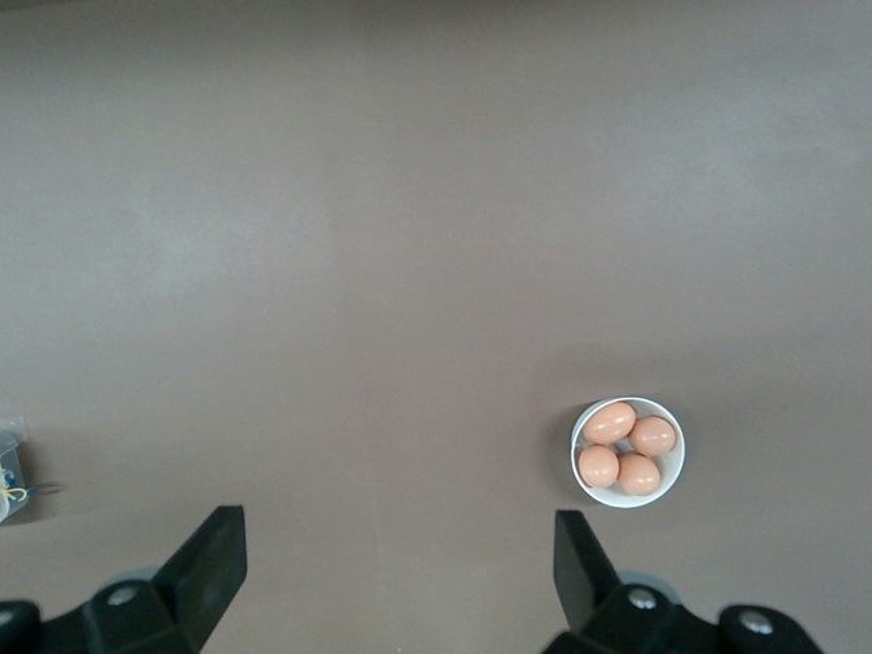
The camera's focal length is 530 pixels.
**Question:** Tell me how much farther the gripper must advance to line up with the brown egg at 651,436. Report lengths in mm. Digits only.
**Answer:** 364

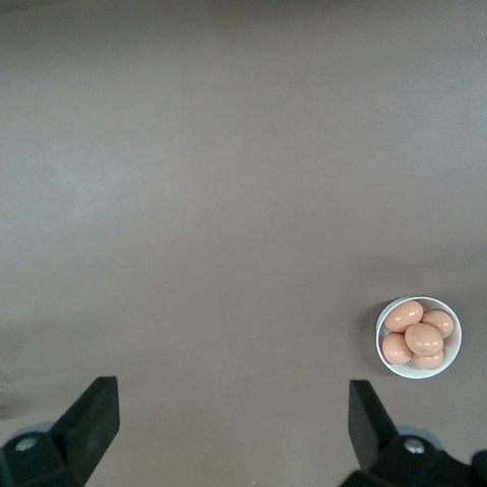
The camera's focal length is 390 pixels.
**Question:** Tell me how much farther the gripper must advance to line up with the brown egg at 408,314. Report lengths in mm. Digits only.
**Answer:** 371

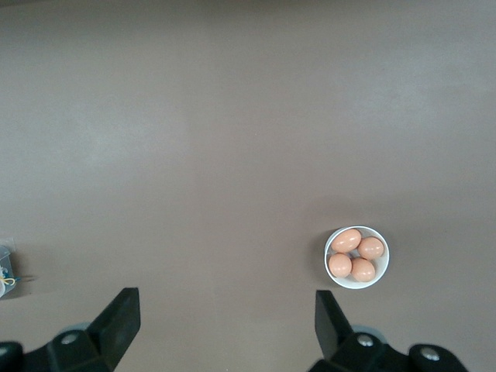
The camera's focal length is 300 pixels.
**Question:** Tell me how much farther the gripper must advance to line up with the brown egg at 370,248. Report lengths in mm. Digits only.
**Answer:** 364

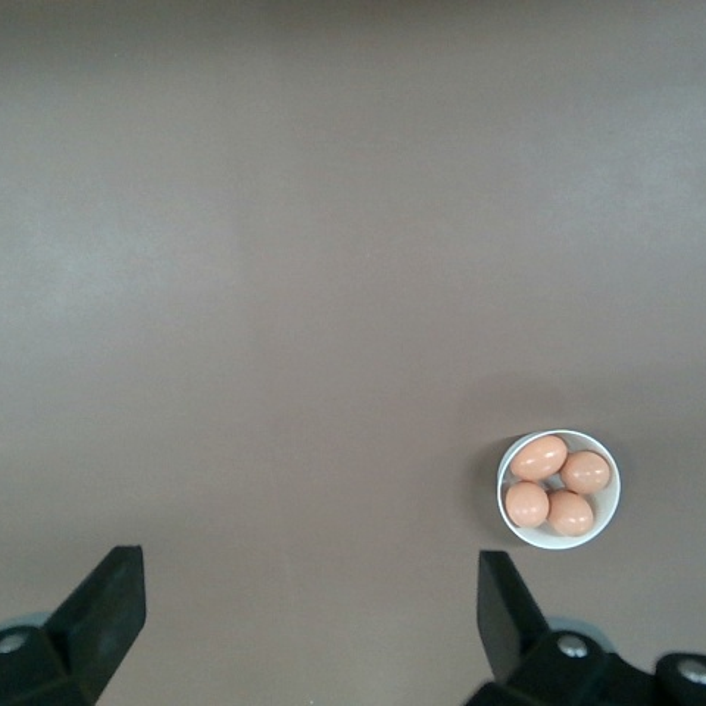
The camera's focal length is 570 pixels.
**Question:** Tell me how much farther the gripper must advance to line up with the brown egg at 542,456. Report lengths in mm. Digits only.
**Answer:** 368

